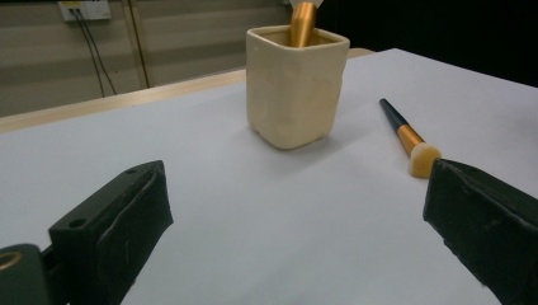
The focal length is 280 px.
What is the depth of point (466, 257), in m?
0.076
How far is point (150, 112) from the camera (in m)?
0.350
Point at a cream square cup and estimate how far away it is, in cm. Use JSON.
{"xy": [293, 74], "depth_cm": 23.9}
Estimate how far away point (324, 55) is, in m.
0.243
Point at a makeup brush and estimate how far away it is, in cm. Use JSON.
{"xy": [423, 153], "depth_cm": 26.5}
